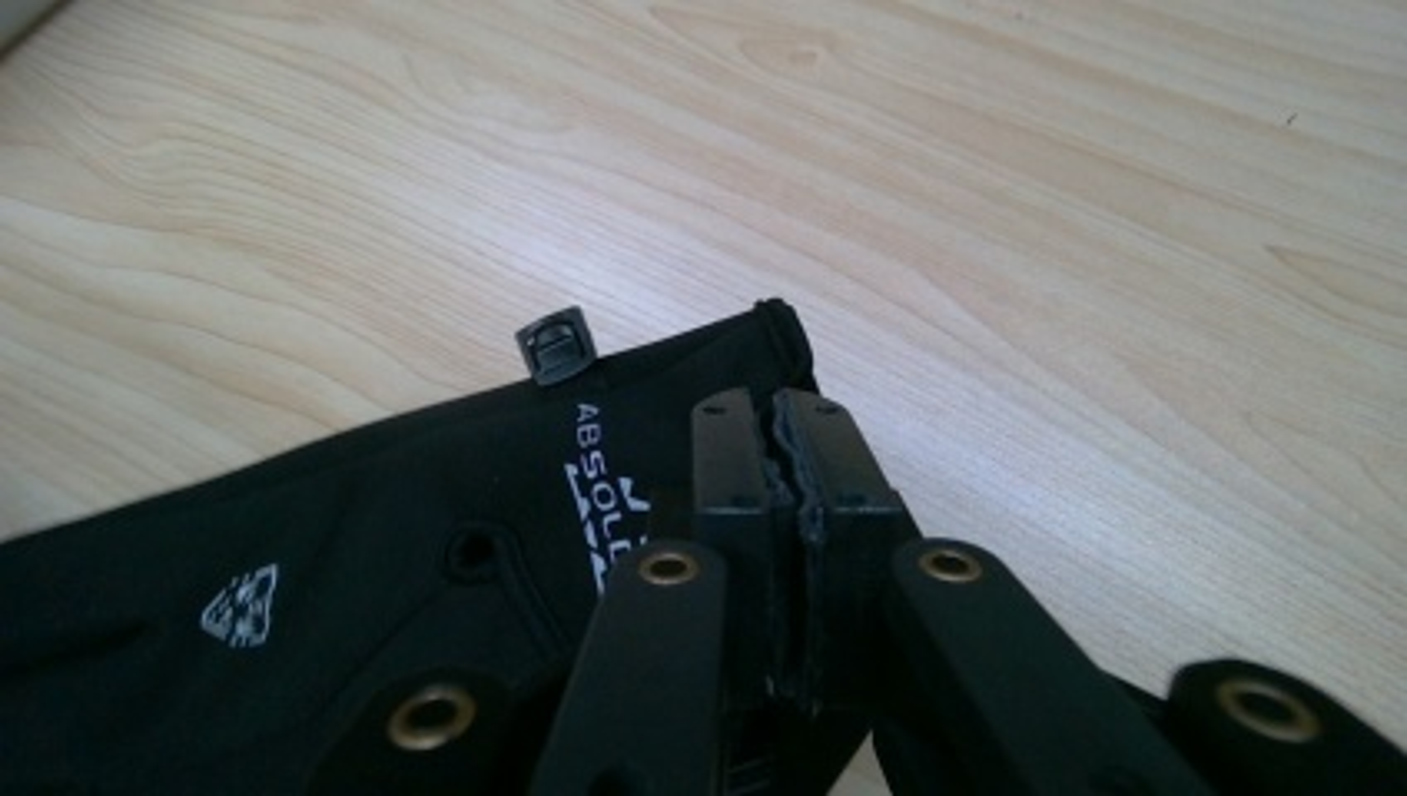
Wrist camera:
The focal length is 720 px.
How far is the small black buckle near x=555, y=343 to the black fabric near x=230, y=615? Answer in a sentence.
The segment joining the small black buckle near x=555, y=343 and the black fabric near x=230, y=615 has a length of 11.2 cm.
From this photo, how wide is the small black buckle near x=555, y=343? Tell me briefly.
The small black buckle near x=555, y=343 is roughly 2.0 cm across.
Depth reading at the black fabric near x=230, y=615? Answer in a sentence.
From where the picture was taken, the black fabric near x=230, y=615 is about 18.9 cm away.
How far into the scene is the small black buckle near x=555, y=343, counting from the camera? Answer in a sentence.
The small black buckle near x=555, y=343 lies at roughly 20.9 cm from the camera.
